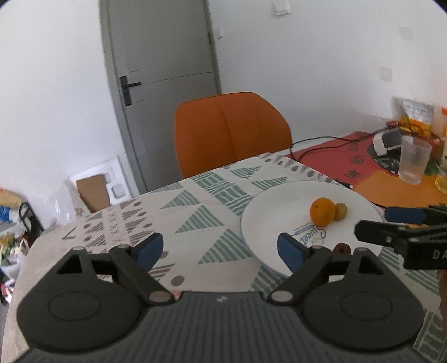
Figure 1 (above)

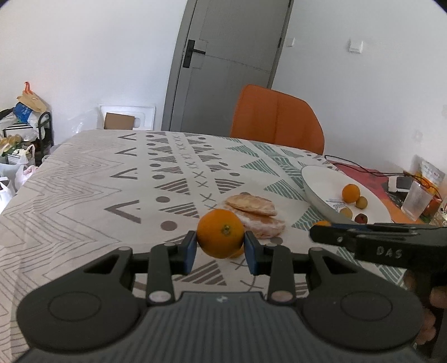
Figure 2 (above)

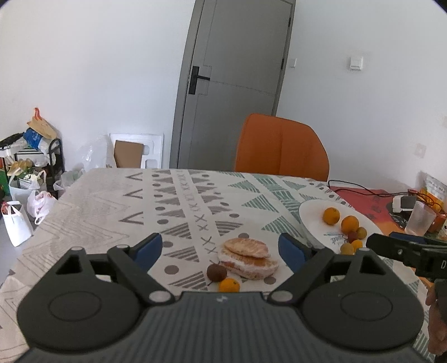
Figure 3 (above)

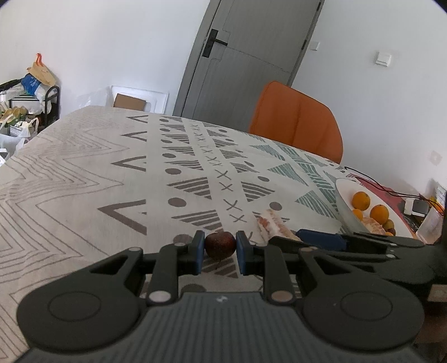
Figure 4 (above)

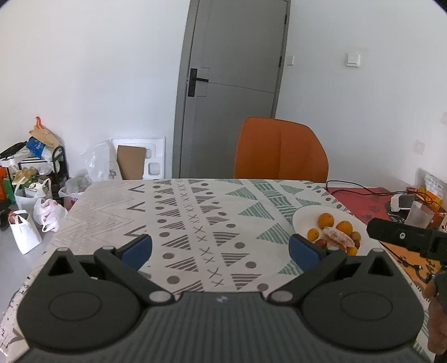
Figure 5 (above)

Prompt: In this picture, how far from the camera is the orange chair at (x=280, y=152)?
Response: 90.2 centimetres.

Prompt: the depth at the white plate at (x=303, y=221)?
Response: 40.7 centimetres.

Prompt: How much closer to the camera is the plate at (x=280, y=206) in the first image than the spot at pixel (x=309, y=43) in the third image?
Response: 92.2 centimetres.

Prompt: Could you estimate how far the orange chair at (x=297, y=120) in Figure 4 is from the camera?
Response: 78.3 centimetres.

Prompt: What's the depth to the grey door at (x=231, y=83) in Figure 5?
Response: 157.3 centimetres.

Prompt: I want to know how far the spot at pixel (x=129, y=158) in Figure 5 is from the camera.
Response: 157.5 centimetres.

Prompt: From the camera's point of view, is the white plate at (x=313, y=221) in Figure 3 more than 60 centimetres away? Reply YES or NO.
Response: NO.

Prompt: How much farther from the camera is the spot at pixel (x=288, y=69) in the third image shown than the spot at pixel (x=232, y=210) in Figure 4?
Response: 132.4 centimetres.

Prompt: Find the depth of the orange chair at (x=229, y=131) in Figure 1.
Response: 78.7 centimetres.

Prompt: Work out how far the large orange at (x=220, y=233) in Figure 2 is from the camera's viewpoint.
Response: 14.0 centimetres.

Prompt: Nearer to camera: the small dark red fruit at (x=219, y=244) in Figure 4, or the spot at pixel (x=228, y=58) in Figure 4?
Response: The small dark red fruit at (x=219, y=244) in Figure 4.

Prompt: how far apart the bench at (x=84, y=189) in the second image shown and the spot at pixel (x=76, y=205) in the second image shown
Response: 3.4 centimetres.

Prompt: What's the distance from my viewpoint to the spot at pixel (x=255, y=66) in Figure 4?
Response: 144.3 centimetres.

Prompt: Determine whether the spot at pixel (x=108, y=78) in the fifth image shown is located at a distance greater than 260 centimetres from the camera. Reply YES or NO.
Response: NO.

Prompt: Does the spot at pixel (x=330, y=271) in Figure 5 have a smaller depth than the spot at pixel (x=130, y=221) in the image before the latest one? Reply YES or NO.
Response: YES.

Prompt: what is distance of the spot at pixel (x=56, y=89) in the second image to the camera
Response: 112.4 centimetres.

